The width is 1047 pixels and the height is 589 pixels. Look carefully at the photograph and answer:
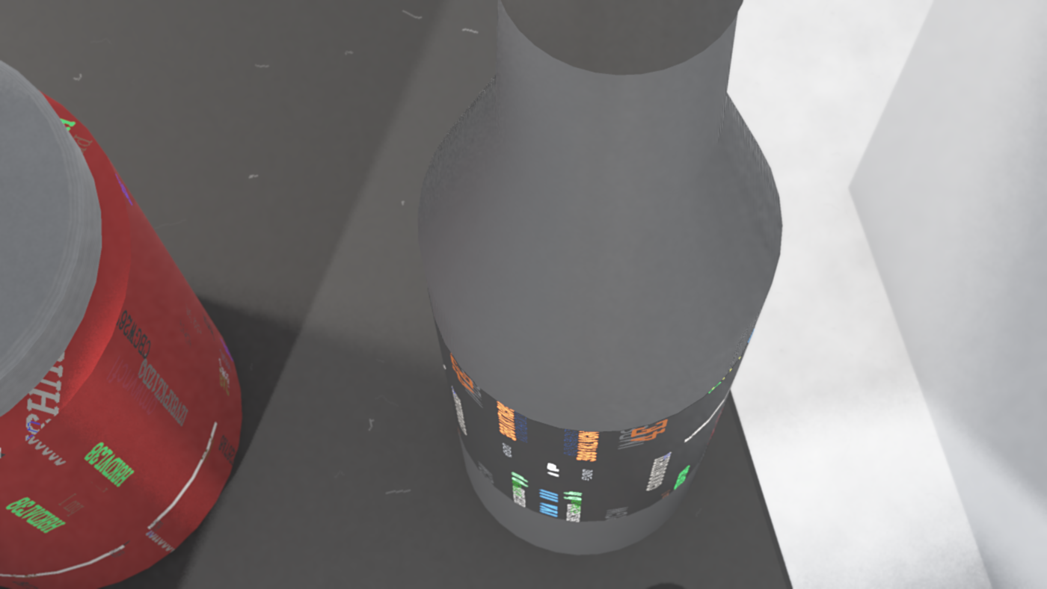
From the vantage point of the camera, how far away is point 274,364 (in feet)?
1.255

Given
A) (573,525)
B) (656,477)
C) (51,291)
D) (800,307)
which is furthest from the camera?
(800,307)

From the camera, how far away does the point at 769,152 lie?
4.267 ft

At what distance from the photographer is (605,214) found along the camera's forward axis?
203mm

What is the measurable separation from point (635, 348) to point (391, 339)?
6.52 inches

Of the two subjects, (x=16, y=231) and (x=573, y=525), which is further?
(x=573, y=525)

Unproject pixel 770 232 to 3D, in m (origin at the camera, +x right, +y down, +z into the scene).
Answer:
(0.039, -0.010, 0.236)

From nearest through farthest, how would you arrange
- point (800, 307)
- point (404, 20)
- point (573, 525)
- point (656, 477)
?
point (656, 477) < point (573, 525) < point (404, 20) < point (800, 307)

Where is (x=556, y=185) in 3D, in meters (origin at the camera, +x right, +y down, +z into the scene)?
(0.004, -0.015, 0.200)

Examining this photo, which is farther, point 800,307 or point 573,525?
point 800,307

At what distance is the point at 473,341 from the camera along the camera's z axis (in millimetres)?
237

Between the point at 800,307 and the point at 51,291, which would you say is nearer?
the point at 51,291

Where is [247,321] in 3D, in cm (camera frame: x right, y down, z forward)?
(-7.1, 0.7, 38.7)

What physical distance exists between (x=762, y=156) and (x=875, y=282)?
3.446ft

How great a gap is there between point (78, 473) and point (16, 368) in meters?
0.045

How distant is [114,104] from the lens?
40.9cm

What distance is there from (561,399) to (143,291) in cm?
8.9

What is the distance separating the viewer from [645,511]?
0.332 m

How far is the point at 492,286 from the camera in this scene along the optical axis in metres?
0.225

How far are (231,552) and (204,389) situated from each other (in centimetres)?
5.4

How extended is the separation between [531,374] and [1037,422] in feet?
2.760

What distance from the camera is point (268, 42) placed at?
0.415m

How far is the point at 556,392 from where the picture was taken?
0.238m
